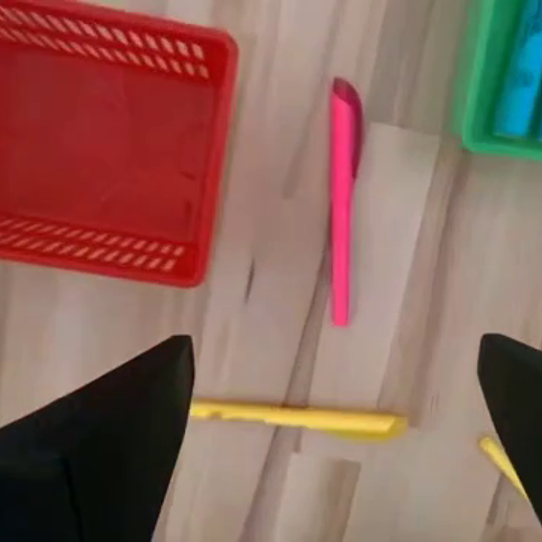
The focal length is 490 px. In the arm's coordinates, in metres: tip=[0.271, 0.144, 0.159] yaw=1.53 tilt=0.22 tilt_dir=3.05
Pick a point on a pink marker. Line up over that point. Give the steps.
Pink marker: pixel (341, 196)
Going straight down, the gripper lands at: (313, 269)
Offset right in the image: about 0.015 m
Offset up in the image: about 0.042 m
Image right, in the arm's axes = (cos(yaw), sin(yaw)) = (cos(1.53), sin(1.53)) = (0.041, 0.999)
Image up, in the arm's axes = (-sin(yaw), cos(yaw)) = (-0.999, 0.041)
Move = offset right * image right + offset up * image up = 0.015 * (0.041, 0.999) + 0.042 * (-0.999, 0.041) = (-0.041, 0.017) m
New position = tip + move = (0.271, 0.144) + (-0.041, 0.017) = (0.230, 0.161) m
Length of the move = sqrt((-0.041)^2 + 0.017^2) = 0.044 m
Lined up to begin with (within 0.02 m)? 0.044 >= 0.02, so no
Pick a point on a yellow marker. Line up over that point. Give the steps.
Yellow marker: pixel (294, 419)
Going straight down, the gripper lands at: (313, 269)
Offset right in the image: about -0.011 m
Offset up in the image: about -0.092 m
Image right, in the arm's axes = (cos(yaw), sin(yaw)) = (cos(1.53), sin(1.53)) = (0.041, 0.999)
Image up, in the arm's axes = (-sin(yaw), cos(yaw)) = (-0.999, 0.041)
Move = offset right * image right + offset up * image up = -0.011 * (0.041, 0.999) + (-0.092) * (-0.999, 0.041) = (0.091, -0.015) m
New position = tip + move = (0.271, 0.144) + (0.091, -0.015) = (0.362, 0.129) m
Length of the move = sqrt(0.091^2 + (-0.015)^2) = 0.092 m
Lined up to begin with (within 0.02 m)? 0.092 >= 0.02, so no
